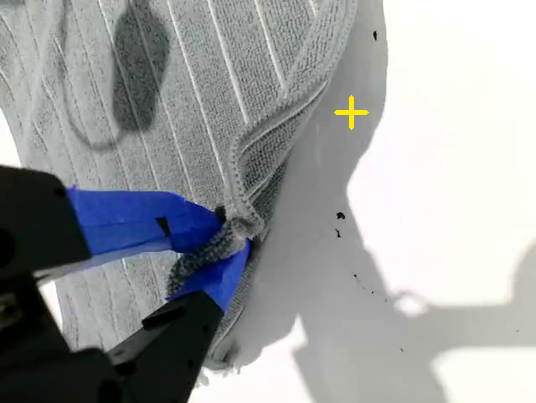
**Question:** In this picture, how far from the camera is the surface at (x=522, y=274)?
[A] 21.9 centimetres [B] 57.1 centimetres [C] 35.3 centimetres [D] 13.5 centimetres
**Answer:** D

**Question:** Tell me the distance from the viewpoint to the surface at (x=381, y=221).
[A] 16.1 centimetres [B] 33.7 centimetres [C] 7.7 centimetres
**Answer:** A

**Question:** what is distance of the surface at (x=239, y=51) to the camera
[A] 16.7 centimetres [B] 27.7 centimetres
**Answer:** A

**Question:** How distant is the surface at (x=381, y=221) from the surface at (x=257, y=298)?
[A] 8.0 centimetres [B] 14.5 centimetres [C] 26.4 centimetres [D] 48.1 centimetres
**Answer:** A

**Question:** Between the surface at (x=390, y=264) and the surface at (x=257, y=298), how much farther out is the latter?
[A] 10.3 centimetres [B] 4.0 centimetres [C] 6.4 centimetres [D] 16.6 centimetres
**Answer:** B

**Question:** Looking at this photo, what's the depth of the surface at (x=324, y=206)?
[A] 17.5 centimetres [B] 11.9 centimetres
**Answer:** A

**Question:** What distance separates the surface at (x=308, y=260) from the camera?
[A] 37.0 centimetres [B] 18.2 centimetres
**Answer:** B

